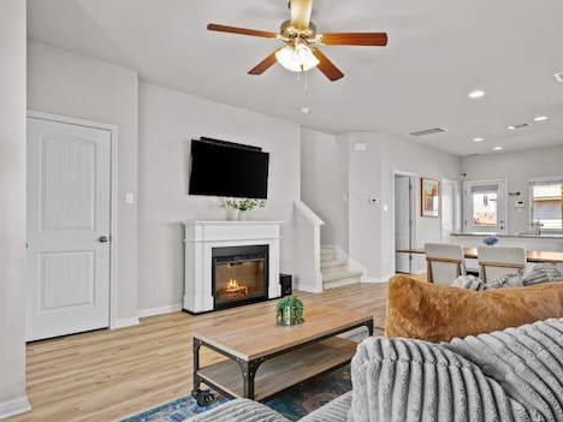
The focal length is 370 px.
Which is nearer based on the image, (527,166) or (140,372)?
(140,372)

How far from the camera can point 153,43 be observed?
132 inches

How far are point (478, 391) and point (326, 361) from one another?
1809mm

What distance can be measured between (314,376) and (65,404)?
1.48 m

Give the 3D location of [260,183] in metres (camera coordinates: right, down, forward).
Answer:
(-0.27, -0.38, 5.11)

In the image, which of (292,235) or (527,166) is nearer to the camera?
(292,235)

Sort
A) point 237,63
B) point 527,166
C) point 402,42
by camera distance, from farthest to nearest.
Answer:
1. point 527,166
2. point 237,63
3. point 402,42

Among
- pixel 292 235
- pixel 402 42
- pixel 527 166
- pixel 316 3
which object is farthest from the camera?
pixel 527 166

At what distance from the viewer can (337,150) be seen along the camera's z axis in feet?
21.6

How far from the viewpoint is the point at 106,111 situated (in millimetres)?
3776

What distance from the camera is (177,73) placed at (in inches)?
157

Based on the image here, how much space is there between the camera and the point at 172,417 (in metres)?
2.03

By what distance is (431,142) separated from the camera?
702 centimetres

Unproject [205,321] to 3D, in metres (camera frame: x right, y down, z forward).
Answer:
(-0.79, 1.17, 3.93)

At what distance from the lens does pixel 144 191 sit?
167 inches

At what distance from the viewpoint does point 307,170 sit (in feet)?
22.7

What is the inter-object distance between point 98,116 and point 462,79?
3.78m

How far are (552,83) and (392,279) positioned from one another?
4.47 m

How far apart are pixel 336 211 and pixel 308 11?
14.4 ft

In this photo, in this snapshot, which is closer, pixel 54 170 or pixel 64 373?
pixel 64 373

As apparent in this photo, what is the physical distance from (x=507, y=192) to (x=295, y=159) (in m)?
5.34

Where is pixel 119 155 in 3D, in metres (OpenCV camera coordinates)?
(-1.61, -0.55, 3.86)

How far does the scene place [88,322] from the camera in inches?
143
